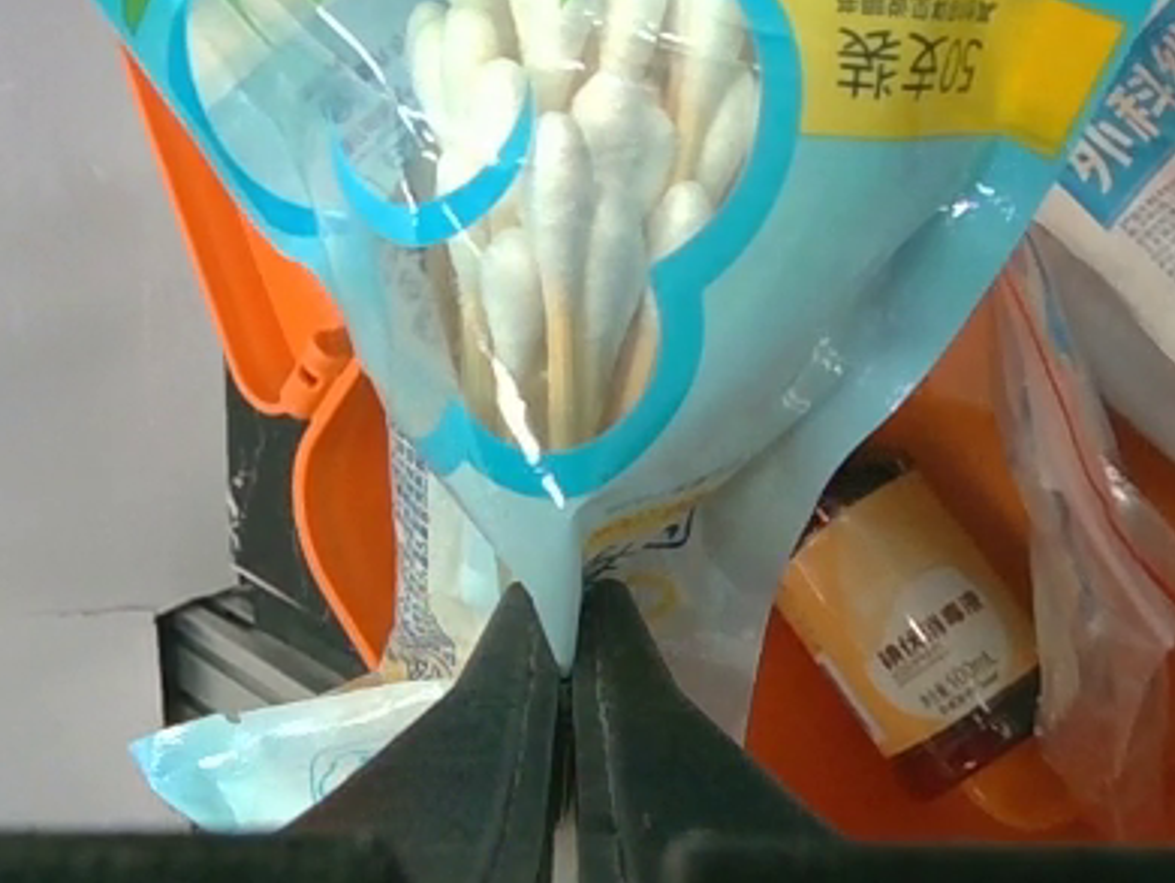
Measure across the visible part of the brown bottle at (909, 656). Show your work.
True span: about 4.0 cm
Opposite edges: (848, 701), (1005, 588)
Apparent span = sqrt((1005 - 848)^2 + (701 - 588)^2) = 193 px
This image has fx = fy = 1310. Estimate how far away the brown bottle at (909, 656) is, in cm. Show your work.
Depth = focal length * true span / apparent span = 1310 * 4.0 / 193 = 27.2 cm
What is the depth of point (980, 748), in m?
0.266
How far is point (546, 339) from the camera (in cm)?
11.2
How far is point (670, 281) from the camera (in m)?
0.113
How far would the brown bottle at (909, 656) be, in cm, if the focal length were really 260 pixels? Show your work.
Depth = focal length * true span / apparent span = 260 * 4.0 / 193 = 5.4 cm
